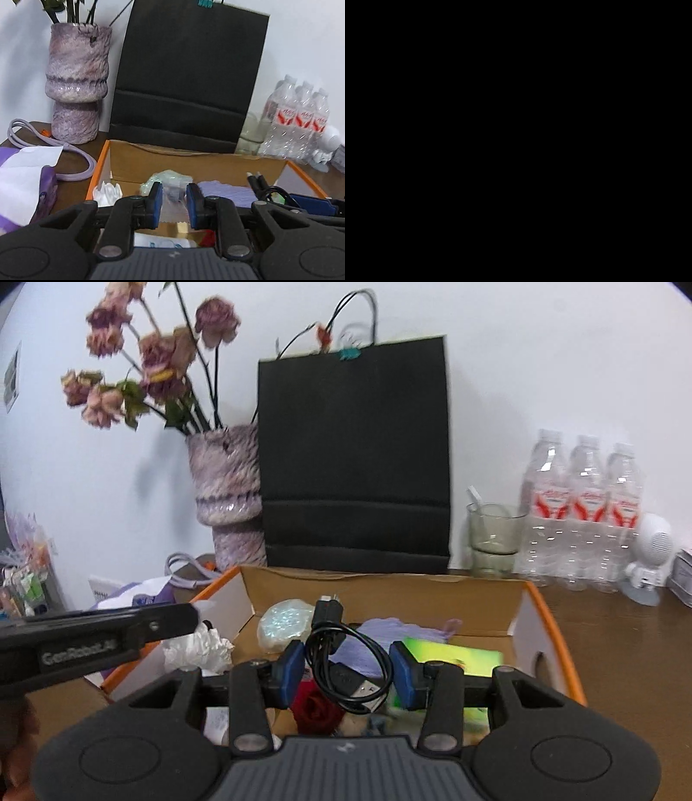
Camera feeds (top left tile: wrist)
Operator: What distance is the box seen at 305,176 from the camera at?
Robot: 12.8 in
Operator: Estimate the distance between the camera and point 325,13.
Robot: 16.5 in
Operator: What's the distance from my viewpoint to point 243,102?
Robot: 15.6 in
Operator: What's the straight distance from the box seen at 305,176 over to point 86,122?
Robot: 16.9 in
Operator: How big is the depth gap between point 175,59 and point 81,218?
Robot: 11.4 in
Operator: Tell me how far into the scene point 86,122 sits, measured from the camera.
Robot: 16.6 in
Operator: Depth to point 163,130, please.
Robot: 16.4 in
Operator: distance from camera to point 93,93?
Robot: 15.2 in
